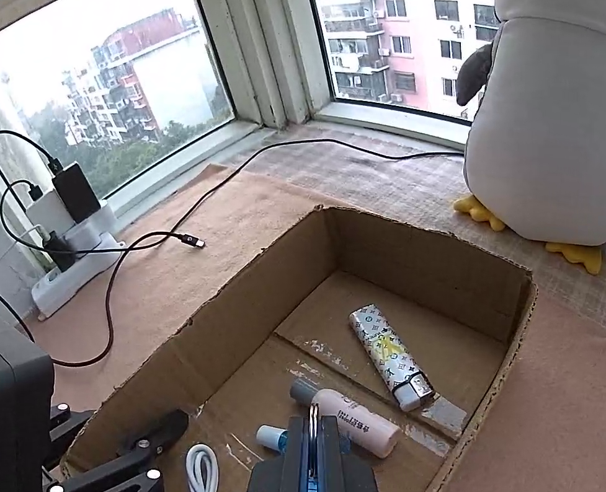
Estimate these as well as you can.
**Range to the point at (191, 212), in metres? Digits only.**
0.460

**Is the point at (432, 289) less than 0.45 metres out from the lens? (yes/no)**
Yes

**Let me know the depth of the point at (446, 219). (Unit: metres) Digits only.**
0.352

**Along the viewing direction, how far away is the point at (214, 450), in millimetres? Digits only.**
214

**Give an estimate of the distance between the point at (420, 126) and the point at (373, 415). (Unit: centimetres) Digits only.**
40.4

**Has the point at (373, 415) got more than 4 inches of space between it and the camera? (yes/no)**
Yes

